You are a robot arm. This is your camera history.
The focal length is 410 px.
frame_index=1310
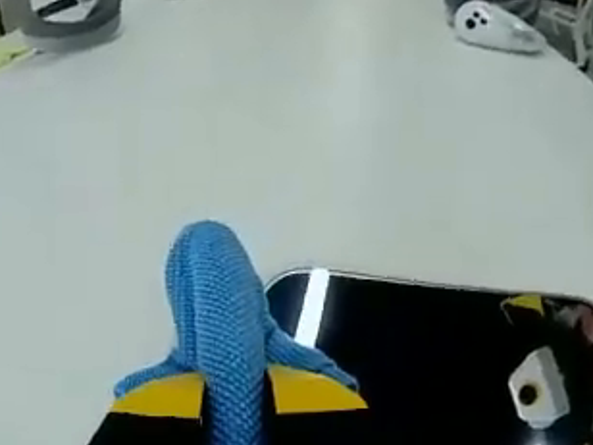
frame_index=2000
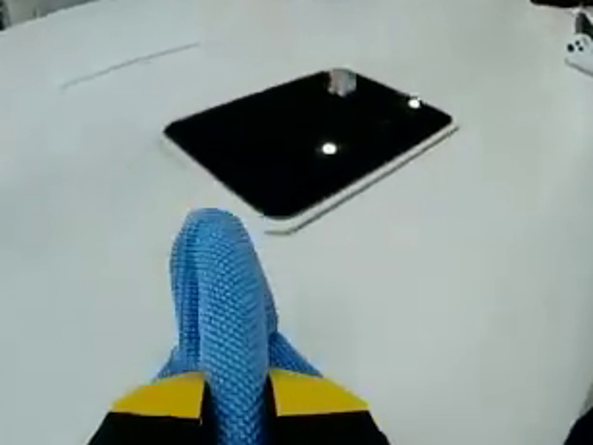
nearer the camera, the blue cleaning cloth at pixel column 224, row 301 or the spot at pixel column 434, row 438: the blue cleaning cloth at pixel column 224, row 301
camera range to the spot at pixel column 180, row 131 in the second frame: 0.326 m
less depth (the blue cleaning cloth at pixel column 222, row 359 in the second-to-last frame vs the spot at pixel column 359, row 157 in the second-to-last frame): the blue cleaning cloth at pixel column 222, row 359 in the second-to-last frame
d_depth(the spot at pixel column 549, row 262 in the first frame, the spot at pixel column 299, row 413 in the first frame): 0.101 m
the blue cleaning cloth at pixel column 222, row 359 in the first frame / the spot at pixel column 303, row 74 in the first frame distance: 0.325 m
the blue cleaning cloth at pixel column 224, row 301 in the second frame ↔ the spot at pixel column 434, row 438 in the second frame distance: 0.121 m
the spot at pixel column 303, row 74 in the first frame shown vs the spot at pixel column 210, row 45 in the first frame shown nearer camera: the spot at pixel column 303, row 74 in the first frame shown
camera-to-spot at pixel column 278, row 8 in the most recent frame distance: 0.696 m
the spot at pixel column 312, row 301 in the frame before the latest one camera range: 0.161 m
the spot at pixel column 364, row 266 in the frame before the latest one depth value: 0.183 m
